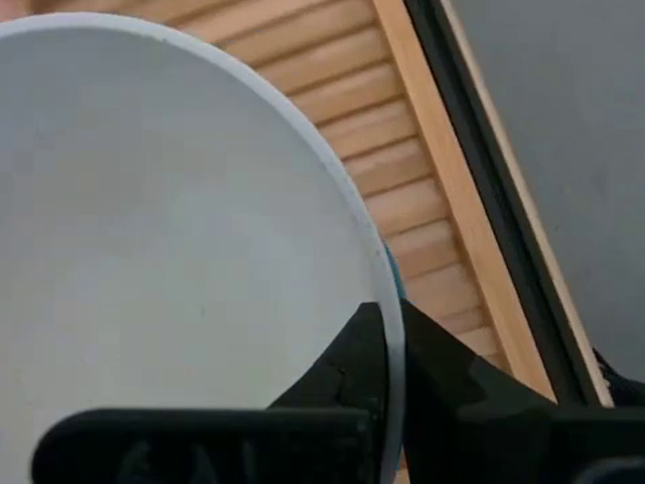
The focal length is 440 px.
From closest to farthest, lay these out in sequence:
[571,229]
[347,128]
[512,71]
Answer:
[347,128] < [571,229] < [512,71]

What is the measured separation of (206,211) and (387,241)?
0.475ft

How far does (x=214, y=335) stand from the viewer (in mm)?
133

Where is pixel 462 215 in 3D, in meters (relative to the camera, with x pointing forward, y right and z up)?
(0.235, 0.077, 0.014)

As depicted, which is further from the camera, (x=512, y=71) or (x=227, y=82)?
(x=512, y=71)

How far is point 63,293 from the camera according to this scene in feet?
0.449

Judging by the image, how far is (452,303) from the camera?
0.239 meters

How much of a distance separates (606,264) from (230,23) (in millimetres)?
1051

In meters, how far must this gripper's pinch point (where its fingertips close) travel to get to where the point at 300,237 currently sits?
0.029

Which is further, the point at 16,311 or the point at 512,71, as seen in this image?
the point at 512,71

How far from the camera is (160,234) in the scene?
133 millimetres

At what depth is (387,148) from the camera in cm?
26.2

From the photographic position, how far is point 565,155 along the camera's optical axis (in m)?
1.072

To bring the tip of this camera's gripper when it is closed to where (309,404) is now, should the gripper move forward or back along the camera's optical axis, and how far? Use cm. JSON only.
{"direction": "back", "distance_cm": 5.1}

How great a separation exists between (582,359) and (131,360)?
0.208 metres

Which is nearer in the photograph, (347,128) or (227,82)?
(227,82)

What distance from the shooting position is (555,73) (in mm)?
1114

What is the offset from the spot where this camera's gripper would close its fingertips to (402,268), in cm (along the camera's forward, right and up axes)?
(14.0, 3.2, 0.5)

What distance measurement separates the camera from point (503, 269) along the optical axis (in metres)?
0.226

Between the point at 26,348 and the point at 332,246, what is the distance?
0.340 feet

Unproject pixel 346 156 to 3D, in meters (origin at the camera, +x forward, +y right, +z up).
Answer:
(0.264, 0.015, 0.052)

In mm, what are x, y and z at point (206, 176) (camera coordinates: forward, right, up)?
(121, -32, 18)

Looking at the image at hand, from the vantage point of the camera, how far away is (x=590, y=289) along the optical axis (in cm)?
100.8

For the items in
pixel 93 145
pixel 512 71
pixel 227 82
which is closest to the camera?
pixel 227 82

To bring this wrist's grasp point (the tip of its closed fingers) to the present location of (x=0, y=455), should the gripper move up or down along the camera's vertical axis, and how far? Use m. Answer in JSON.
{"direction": "down", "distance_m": 0.044}

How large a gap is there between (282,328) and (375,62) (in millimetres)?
207

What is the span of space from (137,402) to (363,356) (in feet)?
0.315
